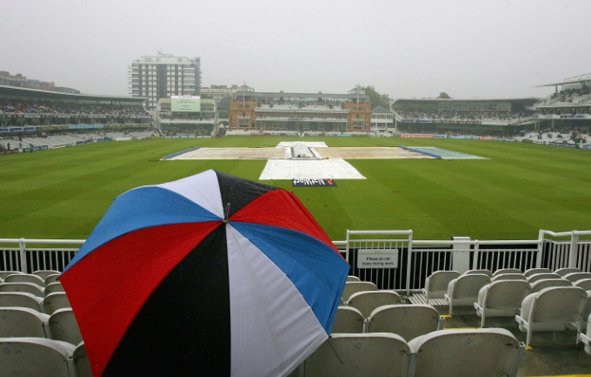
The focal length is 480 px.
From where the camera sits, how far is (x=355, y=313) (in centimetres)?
377

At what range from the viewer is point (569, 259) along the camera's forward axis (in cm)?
816

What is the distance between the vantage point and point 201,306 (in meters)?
2.54

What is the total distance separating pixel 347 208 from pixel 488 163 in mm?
21909

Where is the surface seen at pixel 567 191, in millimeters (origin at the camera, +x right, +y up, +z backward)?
(13425, -131, -23367)

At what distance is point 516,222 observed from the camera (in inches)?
657

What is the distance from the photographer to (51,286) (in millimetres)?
6003

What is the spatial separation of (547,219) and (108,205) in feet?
56.8

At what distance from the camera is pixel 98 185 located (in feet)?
83.1

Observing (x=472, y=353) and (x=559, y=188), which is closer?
(x=472, y=353)

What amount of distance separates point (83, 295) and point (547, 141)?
74.4 meters

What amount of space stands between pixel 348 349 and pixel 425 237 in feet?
39.8

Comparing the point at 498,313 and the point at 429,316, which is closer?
the point at 429,316

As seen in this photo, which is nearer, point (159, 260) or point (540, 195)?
point (159, 260)

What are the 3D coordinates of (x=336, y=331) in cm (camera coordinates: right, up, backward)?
(34, -116, -385)

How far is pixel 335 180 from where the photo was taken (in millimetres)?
26946

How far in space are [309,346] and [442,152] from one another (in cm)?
4600

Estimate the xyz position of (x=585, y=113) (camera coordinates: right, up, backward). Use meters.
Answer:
(44.27, 11.41, -72.32)

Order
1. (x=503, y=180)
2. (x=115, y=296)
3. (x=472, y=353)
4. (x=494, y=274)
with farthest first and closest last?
(x=503, y=180), (x=494, y=274), (x=472, y=353), (x=115, y=296)

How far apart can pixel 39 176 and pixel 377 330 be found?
30390 millimetres

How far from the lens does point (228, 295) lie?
2569mm

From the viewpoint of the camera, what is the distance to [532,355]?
452cm

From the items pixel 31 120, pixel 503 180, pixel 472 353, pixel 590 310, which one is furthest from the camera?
pixel 31 120
